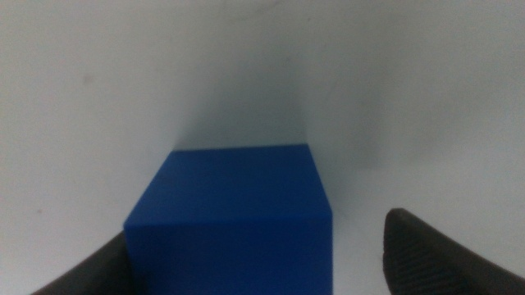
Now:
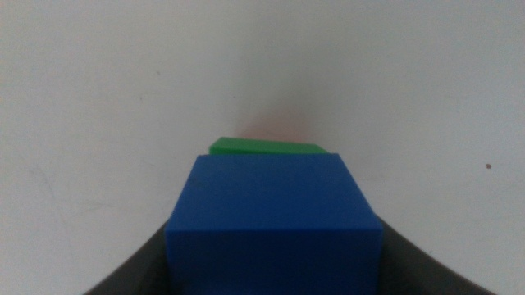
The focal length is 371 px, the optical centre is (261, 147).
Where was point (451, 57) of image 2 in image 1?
out of view
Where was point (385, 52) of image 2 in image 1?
out of view
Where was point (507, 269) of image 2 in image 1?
out of view
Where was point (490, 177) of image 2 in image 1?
out of view
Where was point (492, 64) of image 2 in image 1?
out of view
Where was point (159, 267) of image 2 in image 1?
on the gripper
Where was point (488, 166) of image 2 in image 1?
out of view
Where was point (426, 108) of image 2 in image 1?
out of view
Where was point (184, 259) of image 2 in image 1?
on the gripper
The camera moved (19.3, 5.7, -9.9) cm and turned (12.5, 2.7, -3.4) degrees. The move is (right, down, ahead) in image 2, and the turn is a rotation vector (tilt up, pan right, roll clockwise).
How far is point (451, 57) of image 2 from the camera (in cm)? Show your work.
Match in image 1: out of view, so can't triangulate
Depth: about 25.1 cm
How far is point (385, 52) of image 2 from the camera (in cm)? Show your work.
Match in image 1: out of view, so can't triangulate
Depth: about 24.8 cm
